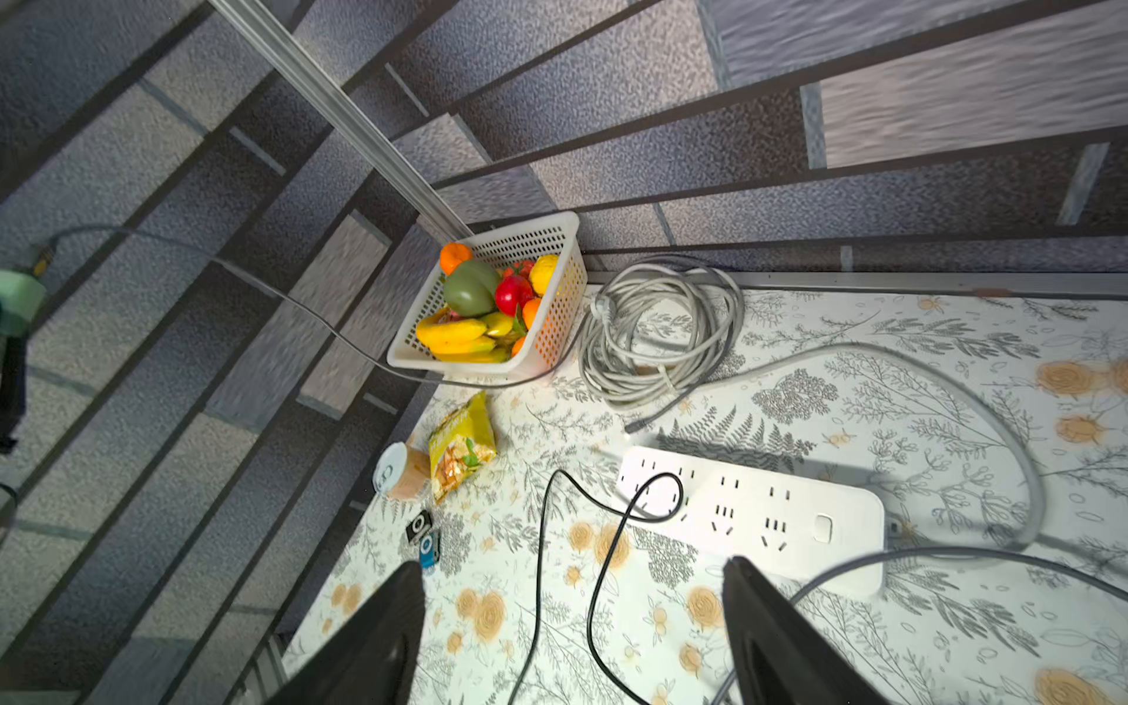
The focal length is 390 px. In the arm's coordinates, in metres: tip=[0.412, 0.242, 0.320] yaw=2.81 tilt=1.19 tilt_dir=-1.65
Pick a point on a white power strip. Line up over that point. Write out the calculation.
White power strip: at (751, 512)
Spot straight below the gripper: (782, 652)
Error right in the image ≈ 0.006 m, after correcting for the viewing angle (in raw pixels, the point is left of the landing spot)
Error up in the image ≈ 0.093 m
Image right, in the arm's axes = (cos(yaw), sin(yaw)) = (cos(2.81), sin(2.81)) = (-0.946, 0.326)
Image up, in the arm's axes = (-sin(yaw), cos(yaw)) = (-0.326, -0.946)
Move = error right × image right + error up × image up = 0.006 × (-0.946, 0.326) + 0.093 × (-0.326, -0.946) = (-0.036, -0.086) m
New position = tip + move = (0.412, 0.242) + (-0.036, -0.086) = (0.376, 0.156) m
Length of the move = √((-0.036)² + (-0.086)²) = 0.093 m
Lined up to begin with (within 0.02 m)? 0.093 ≥ 0.02, so no
